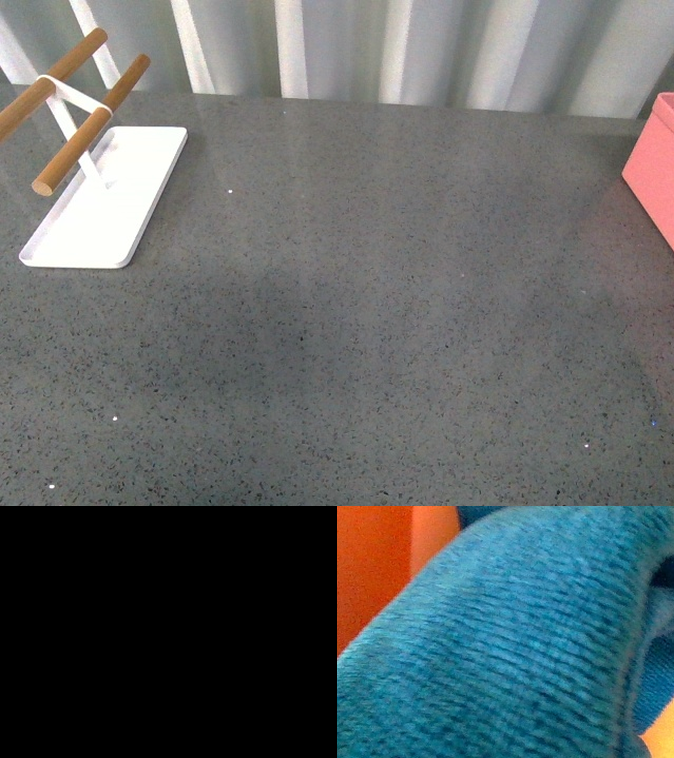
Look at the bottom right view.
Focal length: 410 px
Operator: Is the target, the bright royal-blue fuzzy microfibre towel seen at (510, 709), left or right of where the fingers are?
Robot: Left.
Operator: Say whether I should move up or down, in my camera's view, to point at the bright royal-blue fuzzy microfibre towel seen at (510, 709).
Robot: Up.
